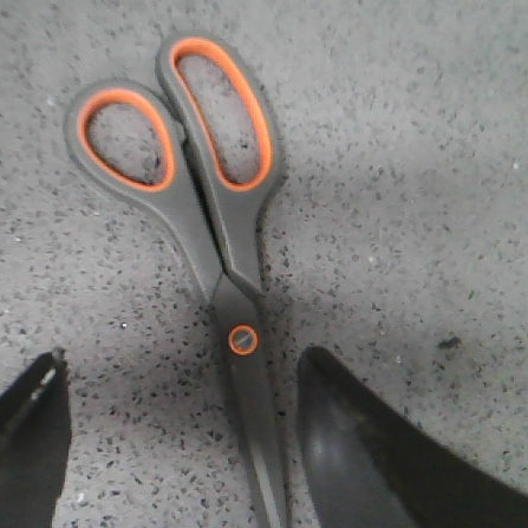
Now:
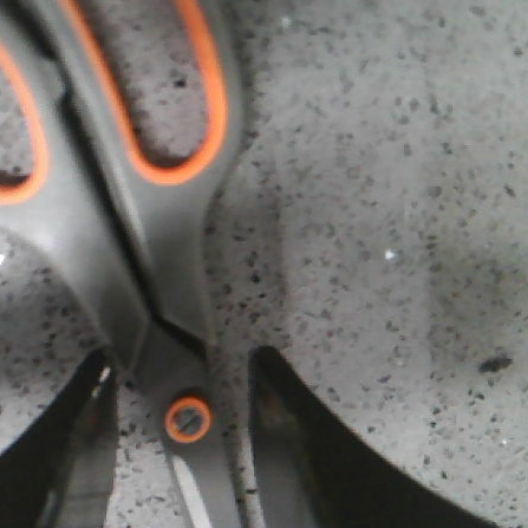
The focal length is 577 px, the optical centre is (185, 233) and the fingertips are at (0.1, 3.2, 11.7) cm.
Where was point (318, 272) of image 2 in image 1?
[326, 264]
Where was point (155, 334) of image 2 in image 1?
[225, 281]
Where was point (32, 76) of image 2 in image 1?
[170, 126]
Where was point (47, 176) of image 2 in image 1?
[172, 179]
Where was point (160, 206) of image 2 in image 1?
[231, 203]
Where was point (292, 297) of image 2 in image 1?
[309, 278]
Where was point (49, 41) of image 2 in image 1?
[178, 114]
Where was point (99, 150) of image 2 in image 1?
[201, 173]
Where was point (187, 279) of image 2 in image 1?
[245, 249]
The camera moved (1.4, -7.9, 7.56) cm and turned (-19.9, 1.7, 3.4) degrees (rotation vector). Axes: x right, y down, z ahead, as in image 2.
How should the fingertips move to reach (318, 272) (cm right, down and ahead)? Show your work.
Match in image 1: (326, 264)
Lens distortion: small
Without the rotation = (326, 264) rotated by (19.9, -1.7, -3.4) degrees = (309, 51)
Parallax in y = 51 − 272 = -221 px
Pixels from centre = 51 − 233 = -182 px
Depth = (focal length × move down − pixels from centre × move ahead) ÷ parallax = (577 × (-7.9) − (-182) × 7.56) ÷ (-221) = (-4558.3 − (-1375.92)) ÷ (-221) = -3182.38 ÷ (-221) = 14.4 cm
Right of the camera = (x − centre x) × depth ÷ focal length = (318 − 185) × 14.4 ÷ 577 = 3.3 cm
Down from the camera = (y − centre y) × depth ÷ focal length = (272 − 233) × 14.4 ÷ 577 = 1.0 cm
Offset = (right, down, depth) − fingertips = (3.3, 1.0, 14.4) − (0.1, 3.2, 11.7) = (3.2, -2.2, 2.7) cm
Between the fingers? no
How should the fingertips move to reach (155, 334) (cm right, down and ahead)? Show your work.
Match in image 1: (225, 281)
Lens distortion: small
Without the rotation = (225, 281) rotated by (19.9, -1.7, -3.4) degrees = (205, 75)
Parallax in y = 75 − 334 = -259 px
Pixels from centre = 75 − 233 = -158 px
Depth = (focal length × move down − pixels from centre × move ahead) ÷ parallax = (577 × (-7.9) − (-158) × 7.56) ÷ (-259) = (-4558.3 − (-1194.48)) ÷ (-259) = -3363.82 ÷ (-259) = 13.0 cm
Right of the camera = (x − centre x) × depth ÷ focal length = (155 − 185) × 13.0 ÷ 577 = -0.7 cm
Down from the camera = (y − centre y) × depth ÷ focal length = (334 − 233) × 13.0 ÷ 577 = 2.3 cm
Offset = (right, down, depth) − fingertips = (-0.7, 2.3, 13.0) − (0.1, 3.2, 11.7) = (-0.8, -0.9, 1.3) cm
Between the fingers? no
